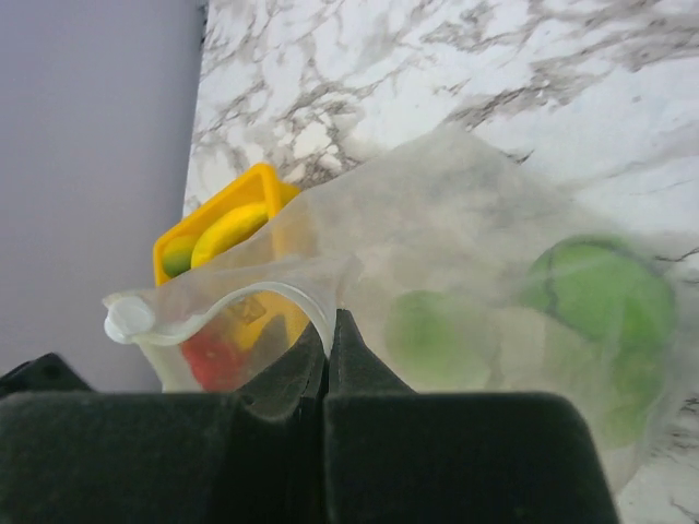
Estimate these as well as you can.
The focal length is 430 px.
Estimate how far from the lens the green striped ball seen at (599, 292) is. Give it in inches.
Answer: 10.9
Estimate how far from the lens the point at (300, 64) is. Give it in inches.
Answer: 20.0
Estimate how far from the lens the point at (296, 423) is. Give it in inches.
Answer: 2.0
